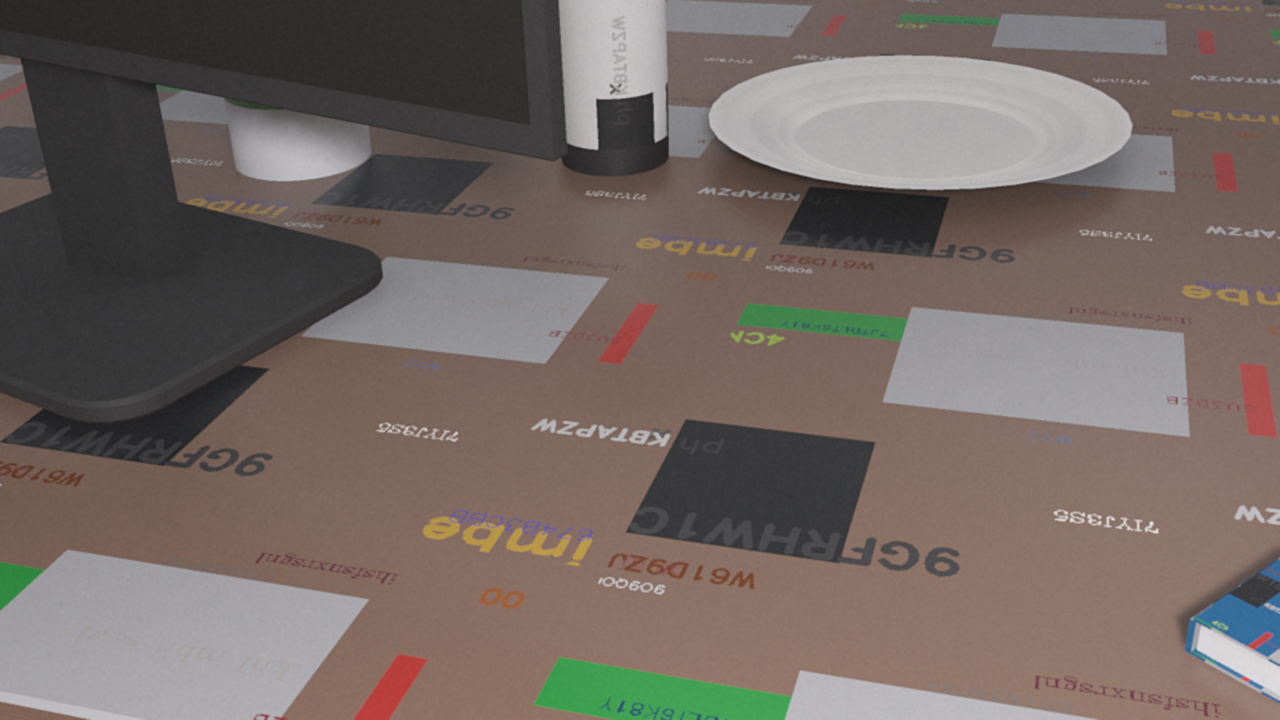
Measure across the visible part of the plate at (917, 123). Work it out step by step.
Physical span ≈ 22.6 cm
Edge pixels: (710, 123), (1130, 123)
Apparent span = 1130 − 710 = 420 px
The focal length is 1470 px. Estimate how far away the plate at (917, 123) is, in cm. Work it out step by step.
Distance = focal length × physical span / apparent span = 1470 × 22.6 / 420 = 79.1 cm
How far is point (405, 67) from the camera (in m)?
0.51
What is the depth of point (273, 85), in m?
0.55
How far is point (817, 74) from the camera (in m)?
0.89
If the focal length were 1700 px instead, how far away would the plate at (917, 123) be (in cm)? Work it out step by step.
Distance = focal length × physical span / apparent span = 1700 × 22.6 / 420 = 91.5 cm
